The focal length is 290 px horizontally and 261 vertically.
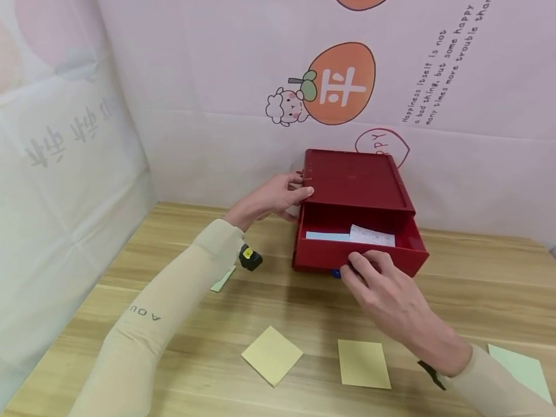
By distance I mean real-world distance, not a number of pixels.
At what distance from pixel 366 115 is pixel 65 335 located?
2.353 ft

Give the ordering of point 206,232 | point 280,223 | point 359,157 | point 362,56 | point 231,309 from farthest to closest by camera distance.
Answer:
1. point 280,223
2. point 359,157
3. point 231,309
4. point 362,56
5. point 206,232

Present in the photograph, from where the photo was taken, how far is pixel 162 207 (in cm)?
78.2

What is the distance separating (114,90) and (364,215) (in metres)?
0.55

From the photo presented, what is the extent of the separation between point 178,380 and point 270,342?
0.16 metres

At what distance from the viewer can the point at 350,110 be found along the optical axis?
562 mm

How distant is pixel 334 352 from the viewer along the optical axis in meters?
0.50

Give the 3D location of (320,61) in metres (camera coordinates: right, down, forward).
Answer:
(0.074, -0.283, 0.498)

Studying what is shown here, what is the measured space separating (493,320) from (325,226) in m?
0.38

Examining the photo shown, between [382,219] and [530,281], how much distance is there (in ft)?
1.34

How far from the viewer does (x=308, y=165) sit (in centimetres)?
58.3

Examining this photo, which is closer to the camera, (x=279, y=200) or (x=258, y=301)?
(x=279, y=200)

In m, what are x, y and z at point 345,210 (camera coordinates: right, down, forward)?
(0.115, 0.004, 0.495)

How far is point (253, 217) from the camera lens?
1.402 ft

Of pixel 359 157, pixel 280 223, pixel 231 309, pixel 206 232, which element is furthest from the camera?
pixel 280 223

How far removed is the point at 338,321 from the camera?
548 millimetres

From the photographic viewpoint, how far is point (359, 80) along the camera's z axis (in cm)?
52.0

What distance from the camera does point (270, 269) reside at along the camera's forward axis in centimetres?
63.3

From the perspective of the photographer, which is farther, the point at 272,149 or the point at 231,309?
the point at 272,149

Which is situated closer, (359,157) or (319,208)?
(319,208)

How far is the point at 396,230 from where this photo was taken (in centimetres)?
51.6

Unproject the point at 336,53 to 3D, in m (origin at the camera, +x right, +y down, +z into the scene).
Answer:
(0.098, -0.291, 0.489)

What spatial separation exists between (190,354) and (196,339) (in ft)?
0.10
